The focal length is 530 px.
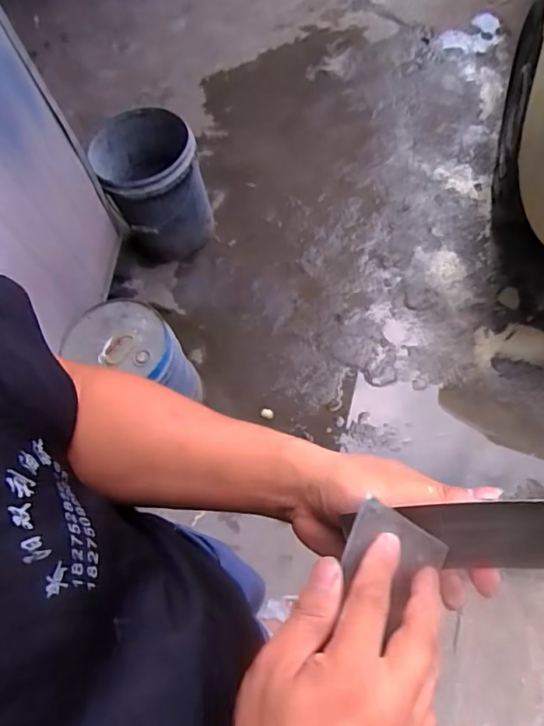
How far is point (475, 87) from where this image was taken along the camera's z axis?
213.2 cm

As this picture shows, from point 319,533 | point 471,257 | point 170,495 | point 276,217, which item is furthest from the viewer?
point 276,217

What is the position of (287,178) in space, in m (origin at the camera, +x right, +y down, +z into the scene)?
(0.062, -0.709, 2.039)

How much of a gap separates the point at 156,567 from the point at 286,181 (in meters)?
1.872

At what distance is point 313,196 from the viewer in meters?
1.995

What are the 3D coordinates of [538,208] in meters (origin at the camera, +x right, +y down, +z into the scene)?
(0.645, -0.374, 1.250)

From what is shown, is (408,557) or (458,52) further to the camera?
(458,52)

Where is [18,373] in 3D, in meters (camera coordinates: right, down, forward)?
(-0.149, 0.006, 0.321)

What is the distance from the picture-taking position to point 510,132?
166.1 cm

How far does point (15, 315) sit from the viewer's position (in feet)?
1.210

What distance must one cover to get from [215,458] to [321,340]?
1.344m

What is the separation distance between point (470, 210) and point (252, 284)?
822 mm

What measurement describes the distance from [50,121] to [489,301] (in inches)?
52.43

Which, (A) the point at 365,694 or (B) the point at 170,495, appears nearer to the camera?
(A) the point at 365,694

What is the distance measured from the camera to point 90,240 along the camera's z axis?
1.406 meters

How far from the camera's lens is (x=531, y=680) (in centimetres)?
114.4

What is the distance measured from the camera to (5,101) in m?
1.040

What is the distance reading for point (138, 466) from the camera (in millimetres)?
376

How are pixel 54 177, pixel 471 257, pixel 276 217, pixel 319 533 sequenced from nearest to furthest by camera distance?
pixel 319 533
pixel 54 177
pixel 471 257
pixel 276 217

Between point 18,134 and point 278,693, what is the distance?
1167 millimetres

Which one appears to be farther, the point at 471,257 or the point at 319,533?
the point at 471,257

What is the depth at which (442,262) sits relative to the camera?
1780 millimetres

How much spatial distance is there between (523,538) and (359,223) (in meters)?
1.695
